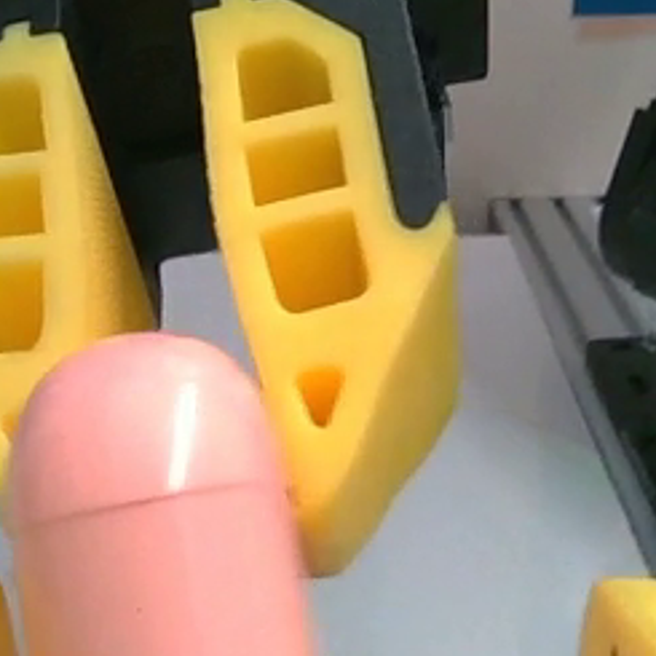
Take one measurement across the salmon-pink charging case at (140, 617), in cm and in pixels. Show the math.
Real size ≈ 2.2 cm
Opposite edges: (24, 634), (302, 595)
Apparent size = √((302 - 24)² + (634 - 595)²) = 281 px
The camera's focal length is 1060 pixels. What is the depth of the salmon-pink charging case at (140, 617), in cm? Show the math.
Depth = focal length · real size / apparent size = 1060 · 2.2 / 281 = 8.3 cm
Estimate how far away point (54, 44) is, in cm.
12.9
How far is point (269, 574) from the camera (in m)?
0.083
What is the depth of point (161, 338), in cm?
9.1
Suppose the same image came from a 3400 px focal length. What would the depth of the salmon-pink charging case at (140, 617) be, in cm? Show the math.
Depth = focal length · real size / apparent size = 3400 · 2.2 / 281 = 26.6 cm
